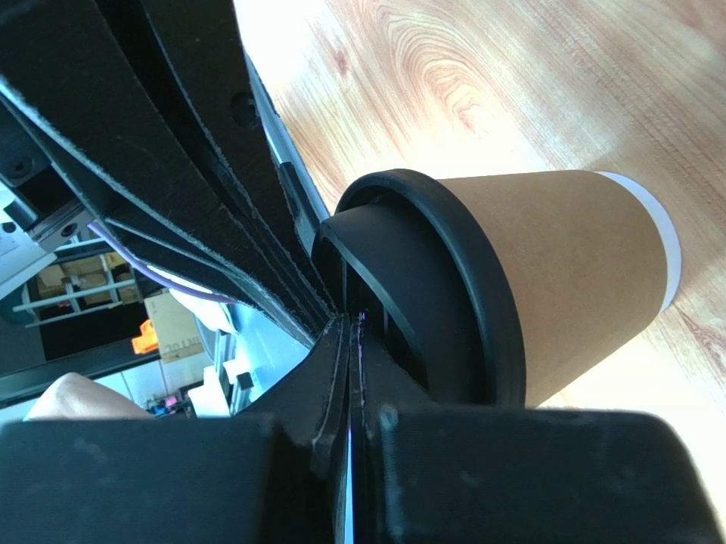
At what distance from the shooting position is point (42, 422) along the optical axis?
0.034m

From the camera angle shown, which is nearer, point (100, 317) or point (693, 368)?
point (693, 368)

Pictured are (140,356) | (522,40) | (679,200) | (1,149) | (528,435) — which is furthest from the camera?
(140,356)

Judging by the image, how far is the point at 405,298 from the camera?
0.377 ft

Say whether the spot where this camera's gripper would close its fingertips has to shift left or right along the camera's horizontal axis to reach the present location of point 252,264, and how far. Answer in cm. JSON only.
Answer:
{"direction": "left", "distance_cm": 2.6}

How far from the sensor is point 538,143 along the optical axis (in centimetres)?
20.0

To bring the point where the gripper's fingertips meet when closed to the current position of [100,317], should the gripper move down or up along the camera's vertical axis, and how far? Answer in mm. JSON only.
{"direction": "down", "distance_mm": 397}

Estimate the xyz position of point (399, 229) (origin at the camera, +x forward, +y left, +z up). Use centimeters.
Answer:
(12.7, -0.9, 1.1)

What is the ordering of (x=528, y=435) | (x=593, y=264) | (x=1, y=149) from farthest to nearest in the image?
(x=593, y=264)
(x=1, y=149)
(x=528, y=435)

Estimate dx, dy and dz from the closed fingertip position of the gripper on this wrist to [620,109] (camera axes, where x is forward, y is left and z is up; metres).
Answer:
(0.017, -0.092, 0.072)

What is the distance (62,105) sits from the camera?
88mm

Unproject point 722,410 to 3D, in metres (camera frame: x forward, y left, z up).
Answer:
(0.162, -0.119, -0.046)

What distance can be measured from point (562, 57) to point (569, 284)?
0.100 m

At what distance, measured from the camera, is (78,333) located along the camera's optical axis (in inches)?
167.65

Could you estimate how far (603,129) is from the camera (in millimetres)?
174

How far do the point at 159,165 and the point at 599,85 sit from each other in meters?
0.148

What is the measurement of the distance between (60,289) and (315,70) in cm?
478.1

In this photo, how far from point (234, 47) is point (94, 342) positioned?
15.804 feet

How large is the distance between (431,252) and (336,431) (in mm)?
62

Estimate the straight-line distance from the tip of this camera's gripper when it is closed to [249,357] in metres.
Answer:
0.715

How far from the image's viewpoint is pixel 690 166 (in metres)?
0.152

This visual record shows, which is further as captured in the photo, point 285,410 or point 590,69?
point 590,69

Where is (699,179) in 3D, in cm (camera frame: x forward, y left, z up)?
(15.1, -10.3, 2.8)

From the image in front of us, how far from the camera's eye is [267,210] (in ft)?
0.426

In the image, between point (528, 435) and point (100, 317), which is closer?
point (528, 435)

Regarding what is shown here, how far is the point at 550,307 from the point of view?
0.403 ft

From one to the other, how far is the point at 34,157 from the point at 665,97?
0.179 metres
